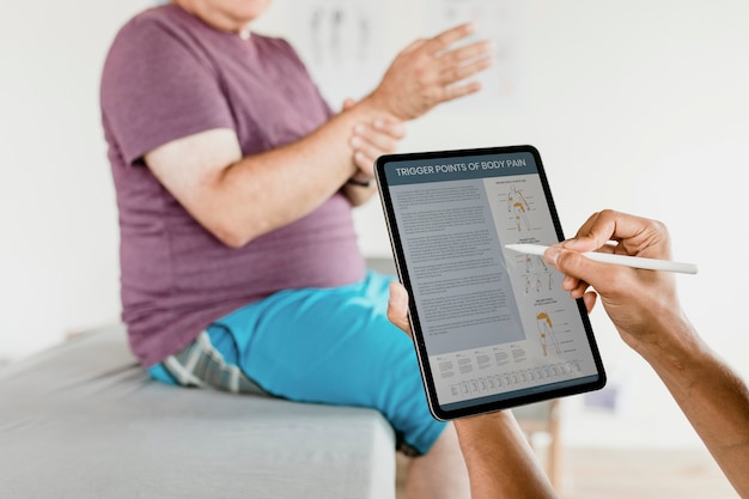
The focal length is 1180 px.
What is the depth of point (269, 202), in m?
1.979
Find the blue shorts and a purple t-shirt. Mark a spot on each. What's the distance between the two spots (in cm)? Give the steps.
Blue shorts: at (324, 356), depth ≈ 195.7 cm
Purple t-shirt: at (158, 227), depth ≈ 206.8 cm
Offset across the image ≈ 36.6 cm
Depth offset = 206.8 − 195.7 = 11.1 cm
Straight-line distance = √(offset across the image² + depth offset²) = √(36.6² + 11.1²) = 38.2 cm
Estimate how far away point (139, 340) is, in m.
2.124
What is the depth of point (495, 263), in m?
1.643
